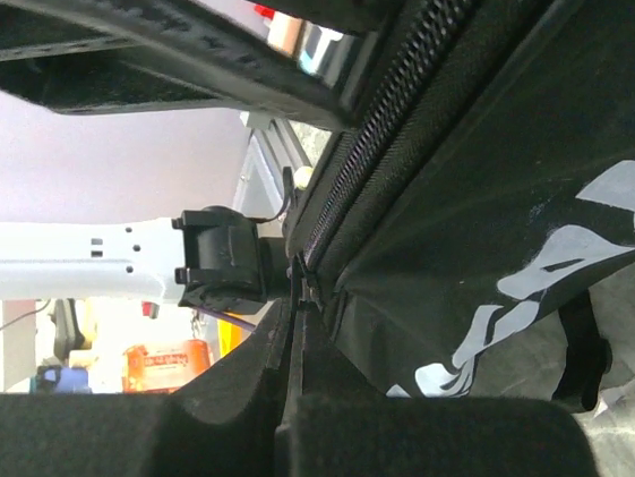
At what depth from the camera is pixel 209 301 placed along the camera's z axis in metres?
0.413

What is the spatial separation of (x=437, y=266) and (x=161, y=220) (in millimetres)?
310

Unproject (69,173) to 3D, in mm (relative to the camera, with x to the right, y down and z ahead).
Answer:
(-337, -88, 663)

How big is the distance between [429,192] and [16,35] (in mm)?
96

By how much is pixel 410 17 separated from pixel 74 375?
9.727 feet

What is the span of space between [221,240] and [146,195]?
360 mm

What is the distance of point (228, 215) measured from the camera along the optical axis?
1.419 feet

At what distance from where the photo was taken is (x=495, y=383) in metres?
0.298

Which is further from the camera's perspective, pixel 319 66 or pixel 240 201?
pixel 240 201

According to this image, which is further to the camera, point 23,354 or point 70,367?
point 70,367

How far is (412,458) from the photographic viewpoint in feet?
0.100

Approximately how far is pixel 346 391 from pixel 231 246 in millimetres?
349

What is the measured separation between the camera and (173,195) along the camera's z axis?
74.6cm

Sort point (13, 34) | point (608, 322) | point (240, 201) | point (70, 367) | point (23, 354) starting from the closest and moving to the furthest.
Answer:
1. point (13, 34)
2. point (608, 322)
3. point (240, 201)
4. point (23, 354)
5. point (70, 367)

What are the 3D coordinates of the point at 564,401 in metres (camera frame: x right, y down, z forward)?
(0.115, 0.076, 0.228)

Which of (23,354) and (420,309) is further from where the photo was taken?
(23,354)

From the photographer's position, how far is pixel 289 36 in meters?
0.566

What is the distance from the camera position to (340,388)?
8.1 centimetres

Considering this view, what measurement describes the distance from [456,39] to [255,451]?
0.269 feet

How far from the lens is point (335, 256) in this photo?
133mm

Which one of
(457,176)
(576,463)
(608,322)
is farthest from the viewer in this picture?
(608,322)

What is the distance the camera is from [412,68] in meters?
0.099

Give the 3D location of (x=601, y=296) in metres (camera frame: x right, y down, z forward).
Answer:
(0.138, 0.028, 0.238)
